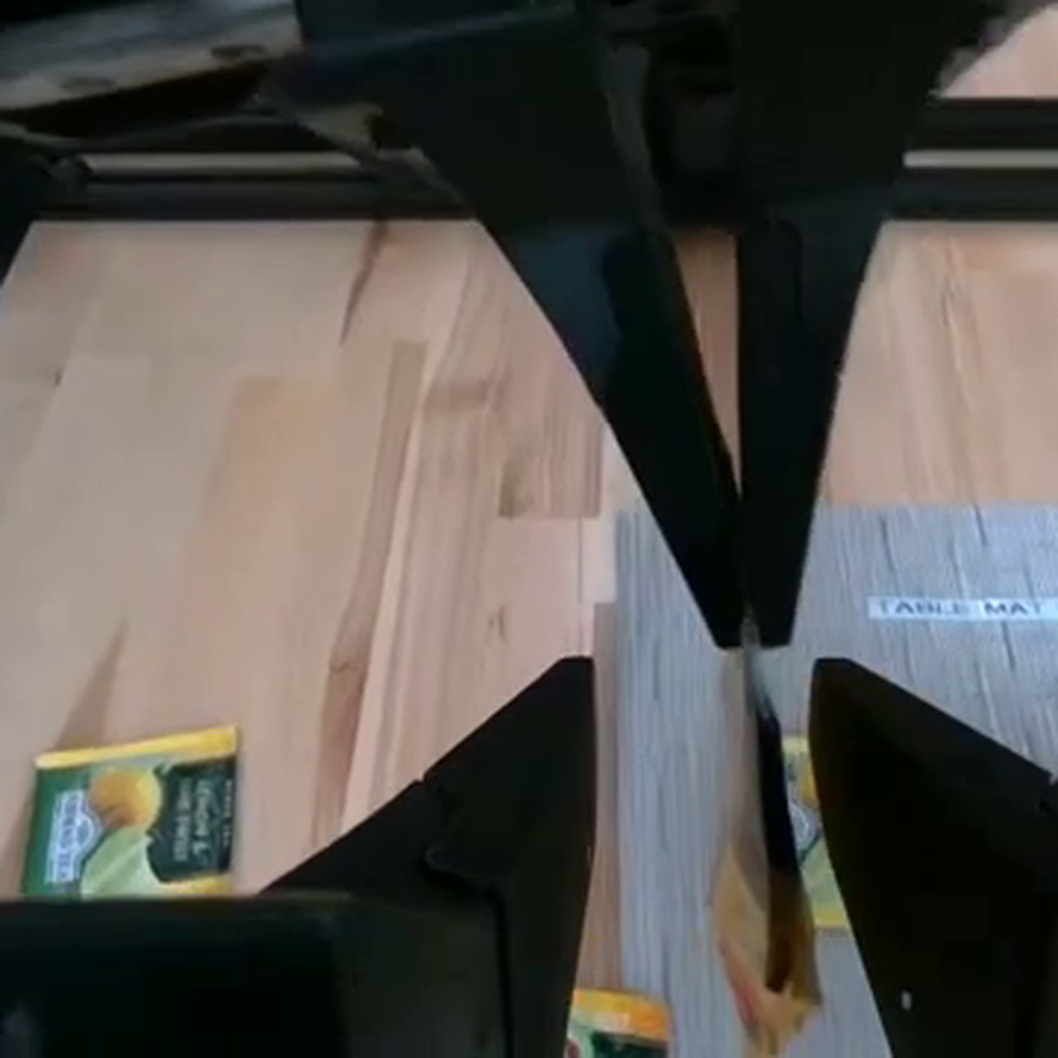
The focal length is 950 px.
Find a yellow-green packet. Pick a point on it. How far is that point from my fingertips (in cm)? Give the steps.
Where the fingertips would meet: pixel (723, 695), depth ~ 10.9 cm
Yellow-green packet: pixel (130, 812), depth ~ 34.4 cm
Ahead = object depth - fingertip depth = 34.4 - 10.9 = 23.5 cm
Right of the fingertips ~ -19.4 cm
Down from the fingertips ~ 8.3 cm
Total distance = sqrt(ahead**2 + right**2 + down**2) = sqrt(23.5**2 + (-19.4)**2 + 8.3**2) = 31.6 cm
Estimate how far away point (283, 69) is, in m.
0.086
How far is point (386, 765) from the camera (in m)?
0.354
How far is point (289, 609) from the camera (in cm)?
38.7
